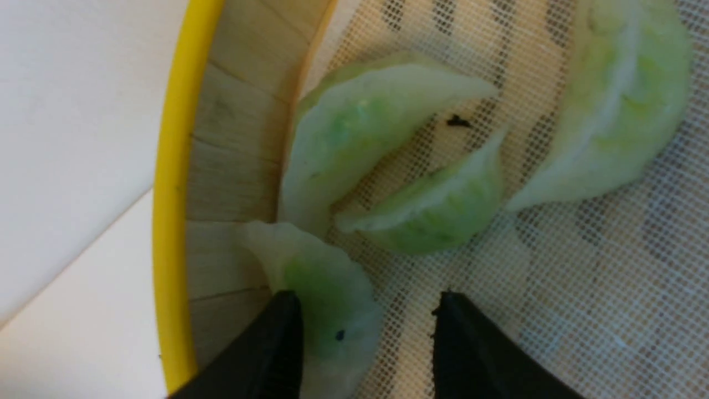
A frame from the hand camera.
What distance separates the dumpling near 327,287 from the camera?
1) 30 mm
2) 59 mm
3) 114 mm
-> 3)
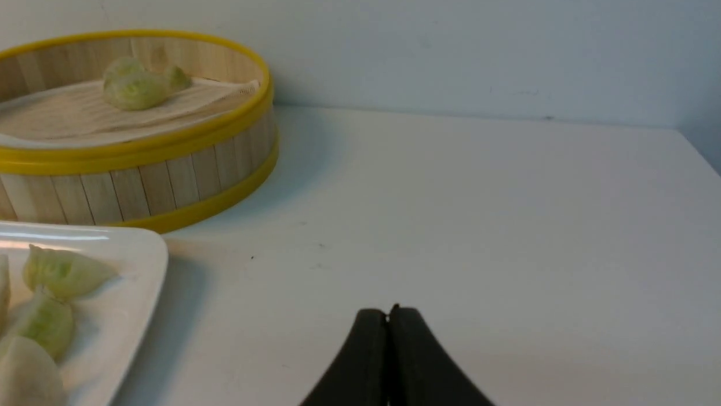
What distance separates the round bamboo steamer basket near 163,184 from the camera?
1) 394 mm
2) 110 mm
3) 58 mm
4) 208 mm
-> 1)
